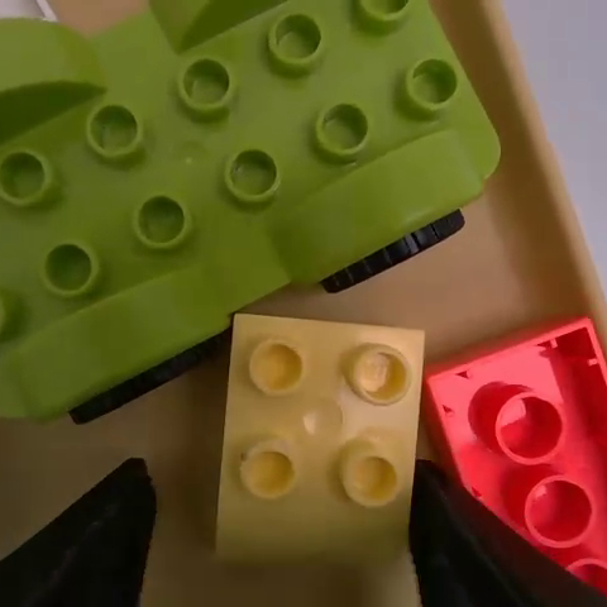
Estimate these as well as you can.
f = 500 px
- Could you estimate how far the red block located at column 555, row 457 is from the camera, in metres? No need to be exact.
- roughly 0.09 metres
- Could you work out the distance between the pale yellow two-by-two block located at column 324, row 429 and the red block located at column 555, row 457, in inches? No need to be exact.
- roughly 2 inches
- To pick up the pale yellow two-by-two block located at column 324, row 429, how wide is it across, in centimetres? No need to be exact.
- roughly 3 centimetres
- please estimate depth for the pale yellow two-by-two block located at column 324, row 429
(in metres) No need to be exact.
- roughly 0.08 metres
